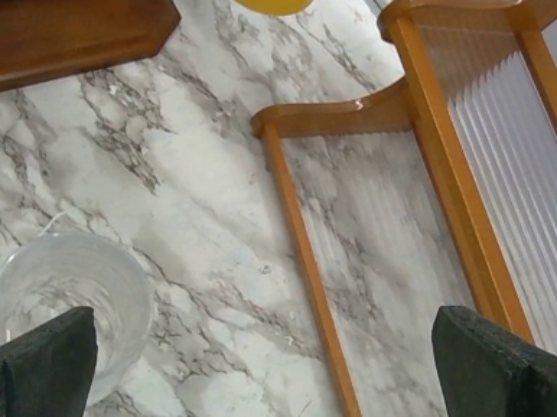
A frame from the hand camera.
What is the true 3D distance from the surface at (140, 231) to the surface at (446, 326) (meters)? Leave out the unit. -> 0.315
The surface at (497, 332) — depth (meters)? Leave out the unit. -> 0.117
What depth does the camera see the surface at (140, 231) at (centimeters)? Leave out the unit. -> 41.7
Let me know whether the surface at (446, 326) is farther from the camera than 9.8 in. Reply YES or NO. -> NO
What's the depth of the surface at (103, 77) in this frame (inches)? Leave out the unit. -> 17.9
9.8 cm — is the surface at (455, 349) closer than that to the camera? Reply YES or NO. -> NO
